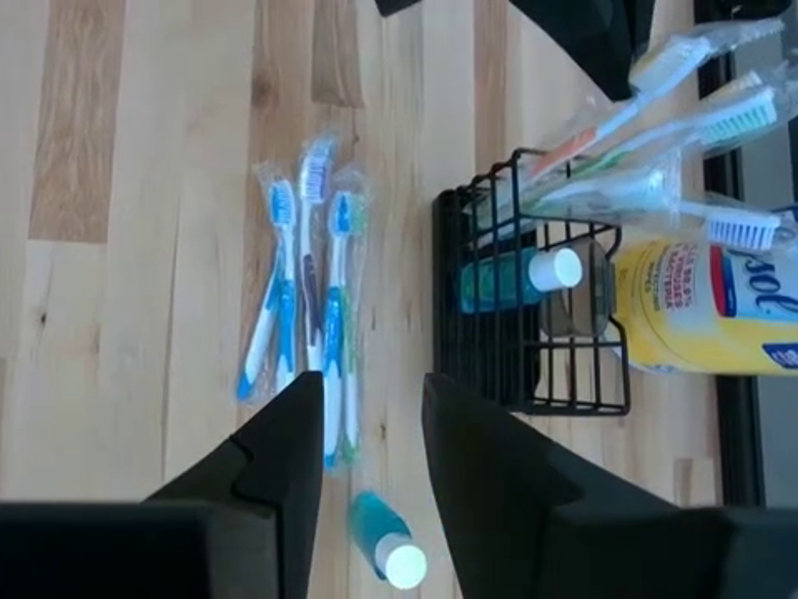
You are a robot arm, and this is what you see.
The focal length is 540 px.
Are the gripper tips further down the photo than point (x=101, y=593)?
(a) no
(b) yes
(a)
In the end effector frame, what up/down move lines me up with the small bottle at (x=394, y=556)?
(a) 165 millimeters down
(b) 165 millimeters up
(a)
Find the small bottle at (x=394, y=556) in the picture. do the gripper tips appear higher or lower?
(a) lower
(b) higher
(b)
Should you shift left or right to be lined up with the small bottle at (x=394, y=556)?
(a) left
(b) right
(b)
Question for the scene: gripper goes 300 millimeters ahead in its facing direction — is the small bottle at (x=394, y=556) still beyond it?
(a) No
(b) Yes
(a)
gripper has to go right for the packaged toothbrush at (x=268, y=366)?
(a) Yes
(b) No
(b)
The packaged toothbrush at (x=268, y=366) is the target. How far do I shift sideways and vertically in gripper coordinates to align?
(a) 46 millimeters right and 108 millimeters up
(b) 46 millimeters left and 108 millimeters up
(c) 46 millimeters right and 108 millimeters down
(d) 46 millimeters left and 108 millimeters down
(d)
